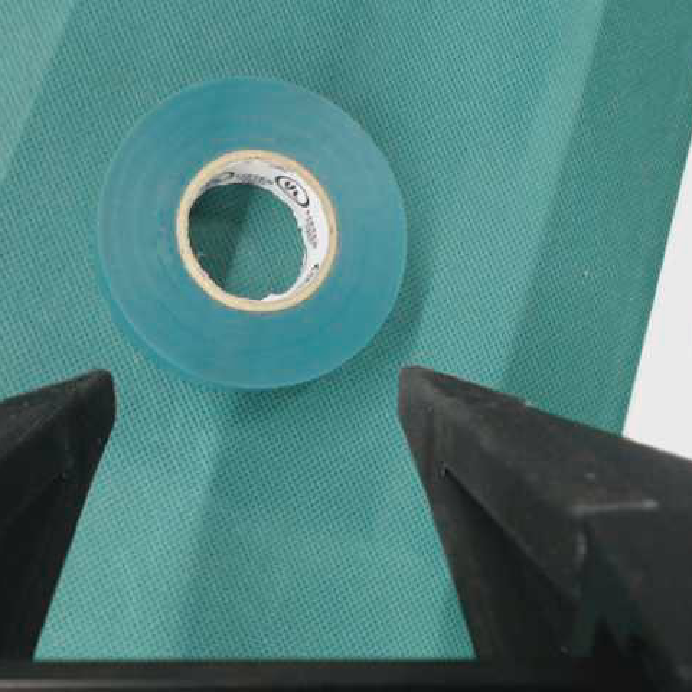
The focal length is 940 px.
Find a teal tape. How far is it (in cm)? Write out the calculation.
Pixel: (264, 133)
Edges: (251, 80), (251, 388)
Span in pixels = 388 - 80 = 308 px
Actual span ≈ 7.0 cm
Depth = focal length * actual span / span in pixels = 940 * 7.0 / 308 = 21.4 cm
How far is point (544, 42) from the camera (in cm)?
25.1
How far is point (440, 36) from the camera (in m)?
0.244
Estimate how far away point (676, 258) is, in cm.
25.0
